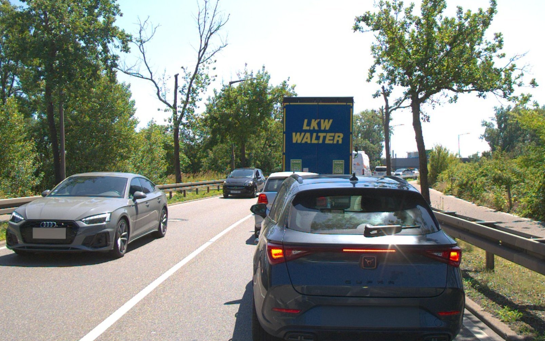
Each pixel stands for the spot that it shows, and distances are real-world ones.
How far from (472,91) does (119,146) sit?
1985 cm

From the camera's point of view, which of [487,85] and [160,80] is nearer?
[487,85]

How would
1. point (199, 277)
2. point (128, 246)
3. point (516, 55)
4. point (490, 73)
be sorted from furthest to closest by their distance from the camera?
point (490, 73)
point (516, 55)
point (128, 246)
point (199, 277)

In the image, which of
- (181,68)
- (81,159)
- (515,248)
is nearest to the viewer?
(515,248)

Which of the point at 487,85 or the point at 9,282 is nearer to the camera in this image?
the point at 9,282

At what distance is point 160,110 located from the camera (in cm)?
2736

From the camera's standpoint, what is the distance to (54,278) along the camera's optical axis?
755 cm

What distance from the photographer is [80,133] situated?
29353 millimetres

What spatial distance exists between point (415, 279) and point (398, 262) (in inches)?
6.7

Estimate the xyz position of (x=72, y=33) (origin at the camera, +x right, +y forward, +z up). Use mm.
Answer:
(-5538, 15117, 3598)

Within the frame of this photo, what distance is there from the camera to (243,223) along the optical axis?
15.5 metres

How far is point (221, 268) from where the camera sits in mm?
8469

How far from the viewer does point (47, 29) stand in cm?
1513

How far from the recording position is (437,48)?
47.5 feet

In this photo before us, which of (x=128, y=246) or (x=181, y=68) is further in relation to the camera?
(x=181, y=68)

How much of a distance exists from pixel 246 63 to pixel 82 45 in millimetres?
25851

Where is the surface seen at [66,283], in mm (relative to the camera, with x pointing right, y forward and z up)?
(-2696, 7183, -1413)

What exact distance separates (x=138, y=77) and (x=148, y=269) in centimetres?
1952

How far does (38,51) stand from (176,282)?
10.2 meters

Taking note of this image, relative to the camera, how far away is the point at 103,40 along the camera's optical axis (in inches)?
708

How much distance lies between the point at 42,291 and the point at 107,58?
1267 centimetres

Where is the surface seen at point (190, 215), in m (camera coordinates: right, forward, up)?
(-2.62, 17.48, -1.38)

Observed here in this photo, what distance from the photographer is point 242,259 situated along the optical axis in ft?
30.9
